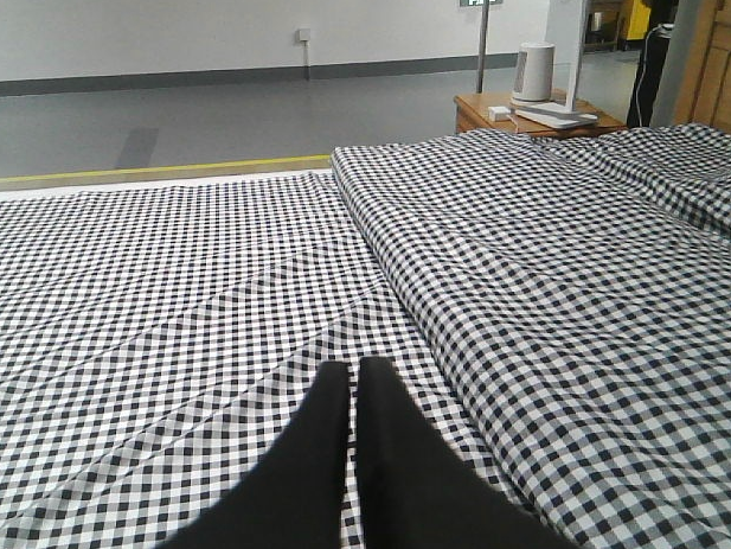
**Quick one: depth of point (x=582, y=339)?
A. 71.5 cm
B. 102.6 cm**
A

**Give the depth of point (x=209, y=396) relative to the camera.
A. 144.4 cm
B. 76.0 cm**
B

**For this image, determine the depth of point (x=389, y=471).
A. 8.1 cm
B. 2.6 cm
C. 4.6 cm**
A

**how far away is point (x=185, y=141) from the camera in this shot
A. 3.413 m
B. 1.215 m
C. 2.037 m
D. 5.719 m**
A

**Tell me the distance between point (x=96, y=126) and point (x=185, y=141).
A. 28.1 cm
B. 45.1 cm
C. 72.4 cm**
C

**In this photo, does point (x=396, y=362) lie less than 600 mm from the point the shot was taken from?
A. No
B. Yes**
A

